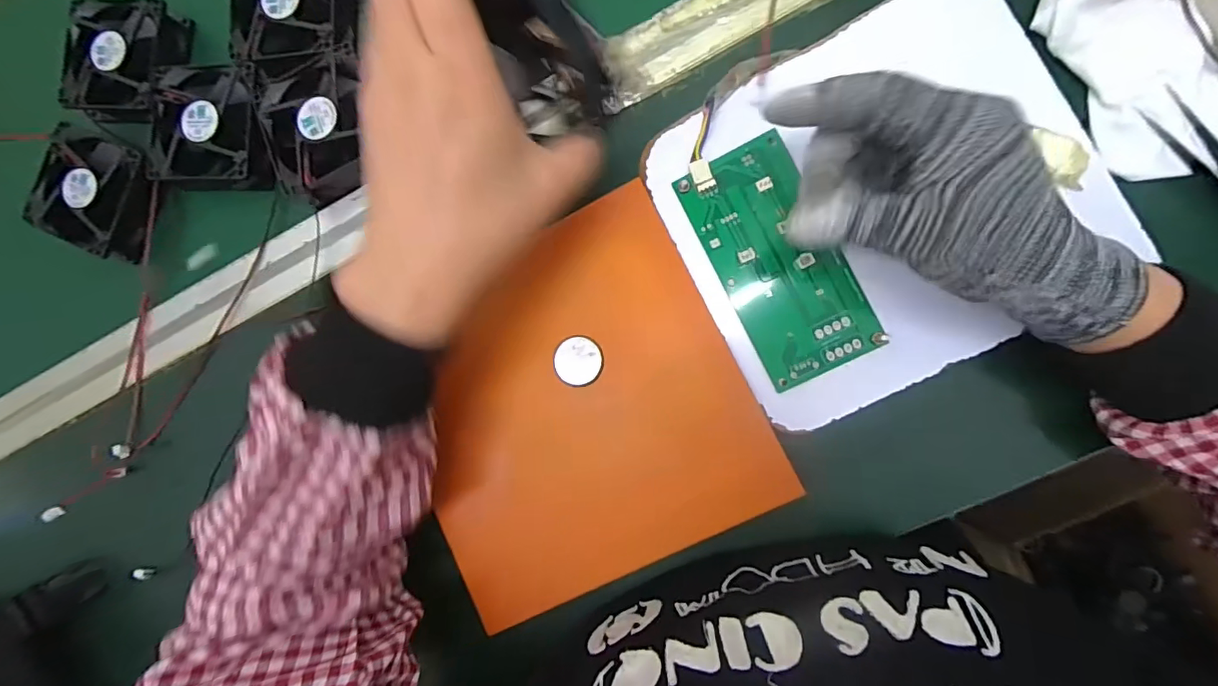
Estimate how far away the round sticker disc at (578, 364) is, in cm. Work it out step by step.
Opposite edges: (578, 335), (578, 387)
Actual size: about 3.1 cm
Size in the image = 387 - 335 = 52 px
Focal length: about 520 px
Distance = focal length * actual size / size in the image = 520 * 3.1 / 52 = 31.0 cm
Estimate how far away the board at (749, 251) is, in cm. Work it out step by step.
Opposite edges: (727, 153), (835, 368)
Actual size: about 13.5 cm
Size in the image = sqrt((835 - 727)^2 + (368 - 153)^2) = 241 px
Distance = focal length * actual size / size in the image = 520 * 13.5 / 241 = 29.1 cm
